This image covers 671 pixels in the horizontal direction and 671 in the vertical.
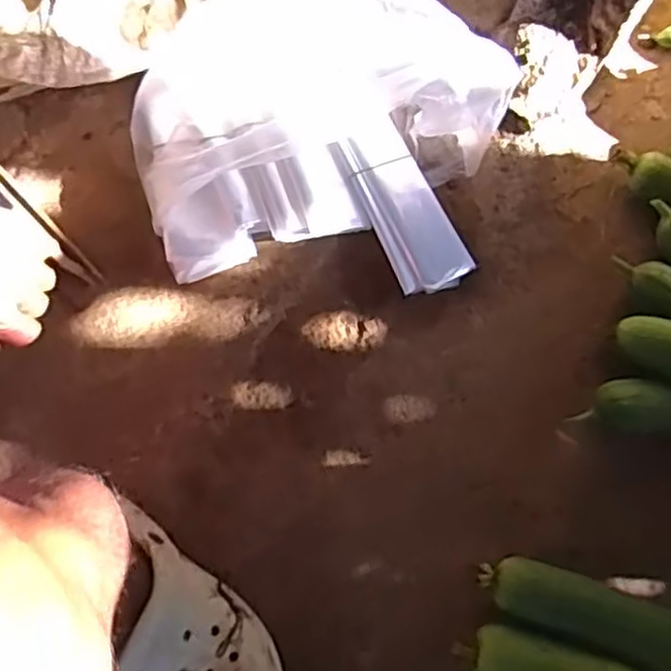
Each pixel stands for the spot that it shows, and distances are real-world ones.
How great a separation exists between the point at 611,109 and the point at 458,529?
47.3cm

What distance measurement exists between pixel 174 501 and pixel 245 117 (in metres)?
0.370

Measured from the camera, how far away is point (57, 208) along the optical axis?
747mm

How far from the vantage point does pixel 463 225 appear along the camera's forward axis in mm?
747

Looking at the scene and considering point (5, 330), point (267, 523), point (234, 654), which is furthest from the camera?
point (267, 523)

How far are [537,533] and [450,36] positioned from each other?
1.542ft

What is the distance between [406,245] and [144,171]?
0.900 feet

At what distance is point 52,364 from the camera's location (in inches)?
27.97

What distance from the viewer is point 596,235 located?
0.723 metres

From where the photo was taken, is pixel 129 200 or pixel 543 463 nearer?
pixel 543 463

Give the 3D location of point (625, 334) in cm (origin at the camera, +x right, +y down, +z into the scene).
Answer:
(27.4, -0.2, 66.5)

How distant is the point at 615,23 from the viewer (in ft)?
2.152

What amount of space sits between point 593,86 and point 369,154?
277 millimetres

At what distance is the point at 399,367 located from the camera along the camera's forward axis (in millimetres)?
701

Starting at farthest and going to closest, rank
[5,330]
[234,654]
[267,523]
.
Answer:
[267,523]
[234,654]
[5,330]

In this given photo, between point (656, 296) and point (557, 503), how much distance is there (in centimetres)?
21.4

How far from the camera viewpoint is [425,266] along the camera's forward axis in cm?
70.8

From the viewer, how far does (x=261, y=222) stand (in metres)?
0.708

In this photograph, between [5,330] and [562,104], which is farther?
[562,104]

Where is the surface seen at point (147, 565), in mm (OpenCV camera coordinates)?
(-147, 177, 608)

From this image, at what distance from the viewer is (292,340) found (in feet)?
2.333

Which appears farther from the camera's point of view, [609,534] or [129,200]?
[129,200]

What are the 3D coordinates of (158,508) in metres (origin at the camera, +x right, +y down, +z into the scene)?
(-0.157, 0.150, 0.681)
